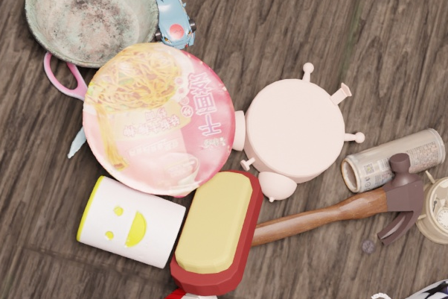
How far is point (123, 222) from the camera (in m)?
0.773
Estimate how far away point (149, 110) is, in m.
0.796
